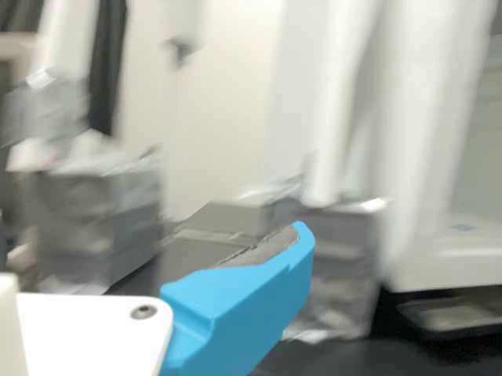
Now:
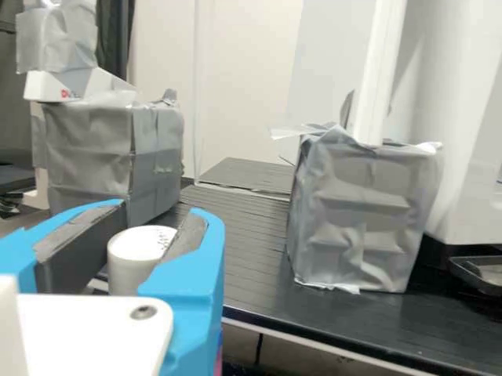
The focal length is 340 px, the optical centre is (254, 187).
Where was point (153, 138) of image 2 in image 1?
[131, 197]
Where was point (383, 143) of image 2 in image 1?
[337, 199]
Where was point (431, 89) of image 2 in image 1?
[376, 150]
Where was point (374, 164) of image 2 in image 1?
[325, 221]
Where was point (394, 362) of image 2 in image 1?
out of view
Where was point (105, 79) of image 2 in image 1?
[88, 144]
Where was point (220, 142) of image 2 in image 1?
[207, 182]
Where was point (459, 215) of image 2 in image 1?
[406, 263]
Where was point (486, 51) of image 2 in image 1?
[415, 121]
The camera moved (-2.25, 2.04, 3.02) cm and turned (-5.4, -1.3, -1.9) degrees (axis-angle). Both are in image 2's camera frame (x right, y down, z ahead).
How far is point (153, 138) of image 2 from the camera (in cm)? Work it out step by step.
Same point in image 1: (131, 197)
Lens distortion: small
Corrected for the turn = (131, 197) rotated by (5.4, 1.3, 1.9) degrees = (140, 161)
Parallax in y = 161 − 138 = 23 px
Pixels from centre = 161 − 187 = -26 px
Depth = (focal length × move down − pixels from centre × move ahead) / parallax = (340 × 2.04 − (-26) × 3.02) / 23 = (693.6 − (-78.52)) / 23 = 772.12 / 23 = 33.6 cm
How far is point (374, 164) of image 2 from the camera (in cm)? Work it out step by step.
Same point in image 1: (325, 221)
Lens distortion: small
Corrected for the turn = (325, 221) rotated by (5.4, 1.3, 1.9) degrees = (332, 191)
Parallax in x = 332 − 374 = -42 px
Pixels from centre = 332 − 254 = 78 px
Depth = (focal length × move right − pixels from centre × move ahead) / parallax = (340 × (-2.25) − 78 × 3.02) / (-42) = (-765 − 235.56) / (-42) = -1000.56 / (-42) = 23.8 cm
